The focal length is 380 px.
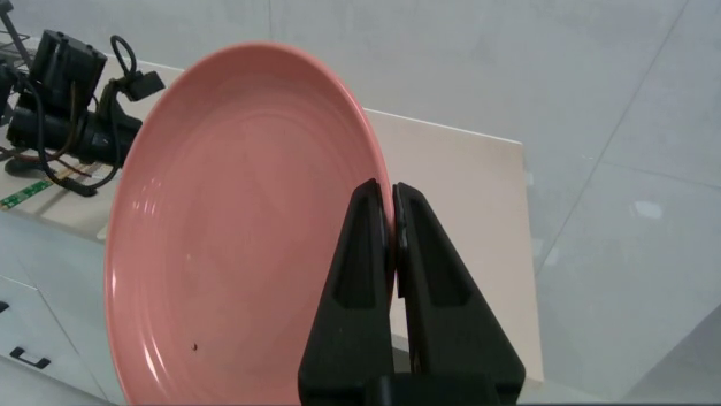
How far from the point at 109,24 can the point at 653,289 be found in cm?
166.3

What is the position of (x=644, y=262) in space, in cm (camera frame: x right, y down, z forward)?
(71.1, 15.0, 92.9)

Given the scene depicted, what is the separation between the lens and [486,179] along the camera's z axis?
688mm

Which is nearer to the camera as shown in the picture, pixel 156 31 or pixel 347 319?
pixel 347 319

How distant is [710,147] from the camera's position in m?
0.740

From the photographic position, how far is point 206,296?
0.178 m

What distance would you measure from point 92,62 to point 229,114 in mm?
338

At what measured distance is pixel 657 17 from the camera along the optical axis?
65.8cm

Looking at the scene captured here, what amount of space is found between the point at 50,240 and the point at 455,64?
81.4 cm

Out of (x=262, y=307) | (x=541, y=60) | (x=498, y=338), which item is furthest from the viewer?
(x=541, y=60)

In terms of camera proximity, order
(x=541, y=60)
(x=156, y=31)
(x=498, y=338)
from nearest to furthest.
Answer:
1. (x=498, y=338)
2. (x=541, y=60)
3. (x=156, y=31)

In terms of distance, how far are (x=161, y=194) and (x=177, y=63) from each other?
3.432 ft

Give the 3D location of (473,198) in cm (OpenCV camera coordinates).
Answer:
(19.1, -0.7, 63.6)

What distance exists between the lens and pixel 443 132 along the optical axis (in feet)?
2.736

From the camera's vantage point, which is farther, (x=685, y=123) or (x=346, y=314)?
(x=685, y=123)

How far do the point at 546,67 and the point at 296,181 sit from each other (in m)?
0.770

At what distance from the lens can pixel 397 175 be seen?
26.39 inches

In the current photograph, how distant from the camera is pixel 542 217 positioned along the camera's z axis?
0.956m

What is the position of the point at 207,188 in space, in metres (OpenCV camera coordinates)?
(-0.075, -0.007, 0.183)

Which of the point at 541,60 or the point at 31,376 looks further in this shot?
the point at 31,376

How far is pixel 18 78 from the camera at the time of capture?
1.234ft

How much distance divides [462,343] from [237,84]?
0.145 m

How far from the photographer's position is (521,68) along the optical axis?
77.4 centimetres
